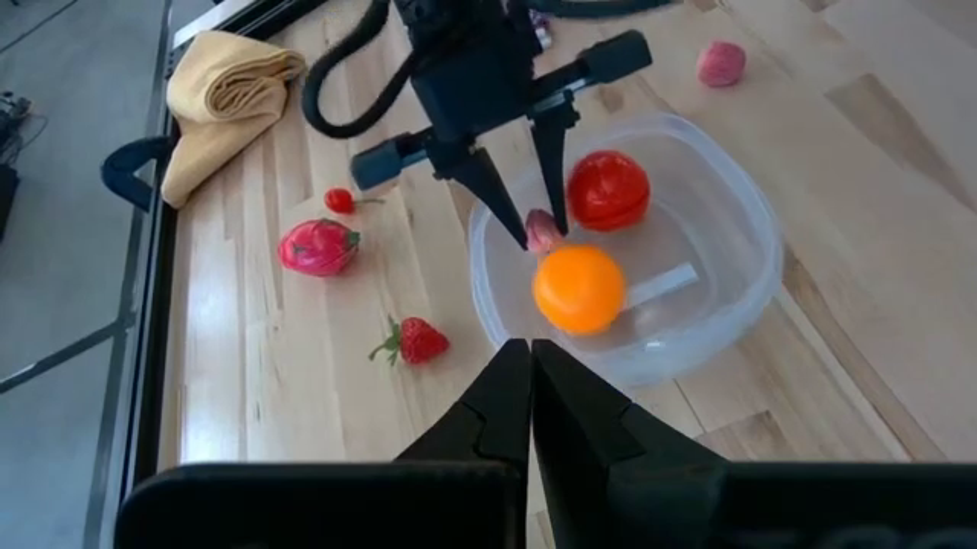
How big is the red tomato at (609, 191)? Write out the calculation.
Physical size ≈ 5.1 cm
Edges: (568, 191), (651, 191)
Size in pixels = 651 - 568 = 83 px
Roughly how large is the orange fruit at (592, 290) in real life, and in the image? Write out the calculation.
Physical size ≈ 5.4 cm
Edges: (533, 290), (625, 290)
Size in pixels = 625 - 533 = 92 px
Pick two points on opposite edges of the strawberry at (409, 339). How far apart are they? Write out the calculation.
Physical size ≈ 3.2 cm
Edges: (409, 317), (409, 363)
Size in pixels = 363 - 317 = 46 px
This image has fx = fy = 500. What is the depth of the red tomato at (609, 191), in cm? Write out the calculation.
Distance = focal length × physical size / size in pixels = 500 × 5.1 / 83 = 30.7 cm
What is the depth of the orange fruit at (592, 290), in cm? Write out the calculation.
Distance = focal length × physical size / size in pixels = 500 × 5.4 / 92 = 29.3 cm
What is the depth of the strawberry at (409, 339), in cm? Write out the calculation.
Distance = focal length × physical size / size in pixels = 500 × 3.2 / 46 = 34.8 cm
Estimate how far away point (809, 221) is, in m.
0.293
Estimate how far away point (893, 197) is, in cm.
28.1
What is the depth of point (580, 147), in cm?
38.3
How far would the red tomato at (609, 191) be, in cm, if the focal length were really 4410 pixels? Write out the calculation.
Distance = focal length × physical size / size in pixels = 4410 × 5.1 / 83 = 271.0 cm
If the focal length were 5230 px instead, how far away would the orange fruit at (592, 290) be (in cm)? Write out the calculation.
Distance = focal length × physical size / size in pixels = 5230 × 5.4 / 92 = 307.0 cm
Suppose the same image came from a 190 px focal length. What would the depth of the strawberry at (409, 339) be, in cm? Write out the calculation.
Distance = focal length × physical size / size in pixels = 190 × 3.2 / 46 = 13.2 cm
